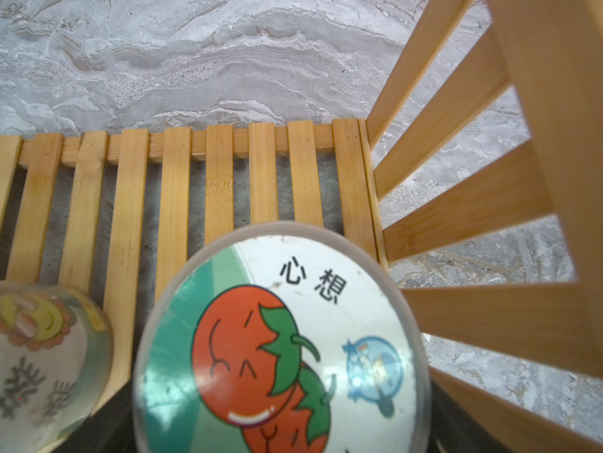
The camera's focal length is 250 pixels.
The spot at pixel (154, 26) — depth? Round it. 23 cm
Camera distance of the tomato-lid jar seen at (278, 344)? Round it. 7 cm
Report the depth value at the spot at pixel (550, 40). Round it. 7 cm
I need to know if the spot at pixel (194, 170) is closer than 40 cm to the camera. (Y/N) Y
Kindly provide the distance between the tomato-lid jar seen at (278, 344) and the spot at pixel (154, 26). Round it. 30 cm
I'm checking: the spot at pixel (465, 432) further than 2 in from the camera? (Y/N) Y
